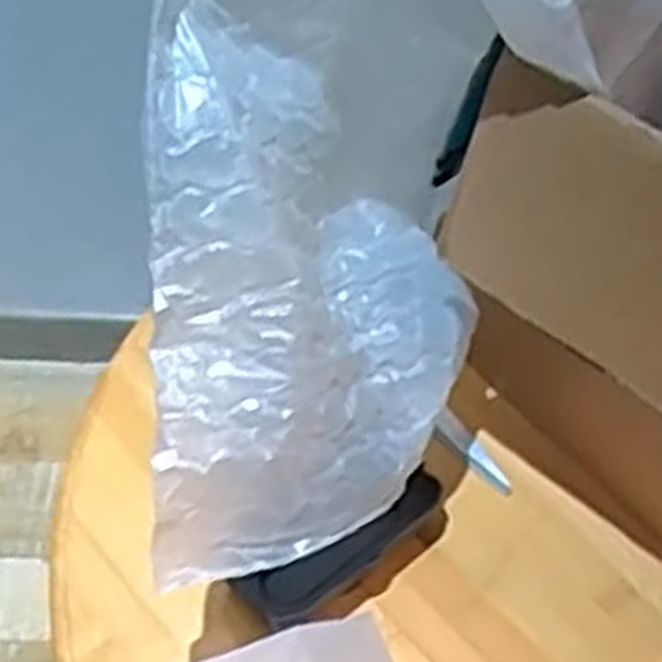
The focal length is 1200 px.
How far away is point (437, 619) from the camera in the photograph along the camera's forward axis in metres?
0.57

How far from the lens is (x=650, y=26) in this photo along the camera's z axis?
550mm

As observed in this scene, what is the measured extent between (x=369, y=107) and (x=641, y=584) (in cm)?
27.1

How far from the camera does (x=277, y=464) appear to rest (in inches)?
19.83

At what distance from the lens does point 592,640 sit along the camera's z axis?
1.875 ft

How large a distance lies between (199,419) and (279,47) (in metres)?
0.17

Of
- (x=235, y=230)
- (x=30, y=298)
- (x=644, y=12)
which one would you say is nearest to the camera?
(x=235, y=230)

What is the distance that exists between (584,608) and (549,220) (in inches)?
7.90

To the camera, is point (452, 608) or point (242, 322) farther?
point (452, 608)

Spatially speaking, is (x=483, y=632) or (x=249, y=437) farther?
(x=483, y=632)

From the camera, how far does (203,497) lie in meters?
0.50

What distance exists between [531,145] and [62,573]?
0.30m

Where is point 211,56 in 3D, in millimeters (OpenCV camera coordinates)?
(-49, -114, 496)

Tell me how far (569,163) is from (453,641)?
23.5 centimetres

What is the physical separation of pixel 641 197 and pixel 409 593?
0.23 metres

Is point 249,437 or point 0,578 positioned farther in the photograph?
point 0,578

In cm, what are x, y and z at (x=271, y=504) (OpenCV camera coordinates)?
(-2.5, 7.3, 50.8)

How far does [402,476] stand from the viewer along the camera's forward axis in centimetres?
55.3

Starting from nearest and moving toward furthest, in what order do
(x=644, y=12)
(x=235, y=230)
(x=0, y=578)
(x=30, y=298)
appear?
(x=235, y=230) → (x=644, y=12) → (x=0, y=578) → (x=30, y=298)

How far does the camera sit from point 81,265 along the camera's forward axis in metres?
1.21

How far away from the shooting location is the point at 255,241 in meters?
0.50

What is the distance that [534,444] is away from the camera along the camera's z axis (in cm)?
67.0

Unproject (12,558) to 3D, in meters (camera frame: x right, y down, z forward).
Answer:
(-0.295, 0.211, 1.143)
